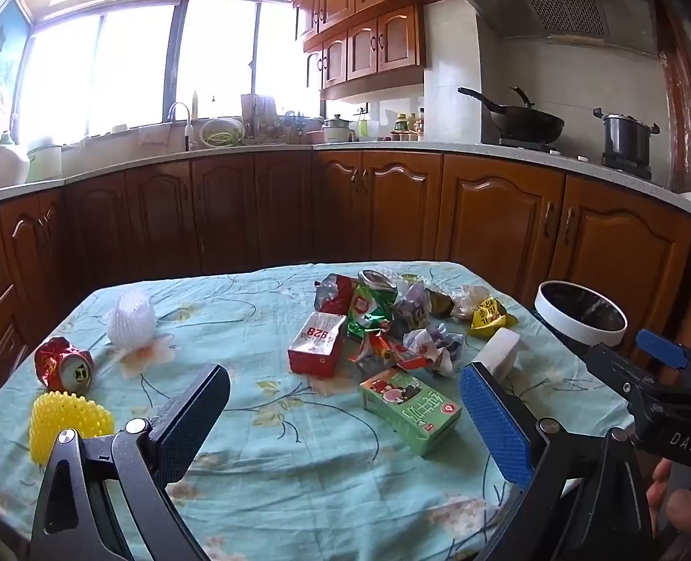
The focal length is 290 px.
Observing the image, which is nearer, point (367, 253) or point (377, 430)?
point (377, 430)

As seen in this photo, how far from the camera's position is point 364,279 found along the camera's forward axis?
344 mm

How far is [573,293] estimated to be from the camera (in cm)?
46.8

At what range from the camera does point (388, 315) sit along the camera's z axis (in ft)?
1.114

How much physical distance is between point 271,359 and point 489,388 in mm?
276

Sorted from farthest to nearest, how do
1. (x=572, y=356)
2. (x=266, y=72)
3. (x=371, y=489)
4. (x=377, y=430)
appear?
(x=266, y=72), (x=572, y=356), (x=377, y=430), (x=371, y=489)

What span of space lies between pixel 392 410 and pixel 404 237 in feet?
3.407

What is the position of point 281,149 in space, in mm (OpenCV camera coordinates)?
(-353, -732, 1479)

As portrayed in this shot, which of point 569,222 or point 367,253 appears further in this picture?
point 367,253

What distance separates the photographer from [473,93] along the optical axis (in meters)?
0.783

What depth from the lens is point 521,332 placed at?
374 mm

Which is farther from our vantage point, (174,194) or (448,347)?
(174,194)

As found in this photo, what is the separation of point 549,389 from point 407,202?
98.6cm

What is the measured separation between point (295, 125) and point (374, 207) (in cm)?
103.6

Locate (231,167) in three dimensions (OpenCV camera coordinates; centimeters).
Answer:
(-59.4, -59.3, 135.5)

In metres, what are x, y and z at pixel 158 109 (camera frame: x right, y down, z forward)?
(-1.320, -1.223, 1.473)

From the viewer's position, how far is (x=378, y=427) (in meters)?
0.237

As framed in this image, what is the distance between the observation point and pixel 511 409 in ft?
0.243

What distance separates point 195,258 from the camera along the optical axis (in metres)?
1.401

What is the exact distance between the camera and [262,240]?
63.22 inches

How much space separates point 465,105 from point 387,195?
58.4cm

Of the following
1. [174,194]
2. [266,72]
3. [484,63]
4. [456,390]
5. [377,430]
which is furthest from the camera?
[266,72]

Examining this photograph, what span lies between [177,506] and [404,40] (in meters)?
1.820
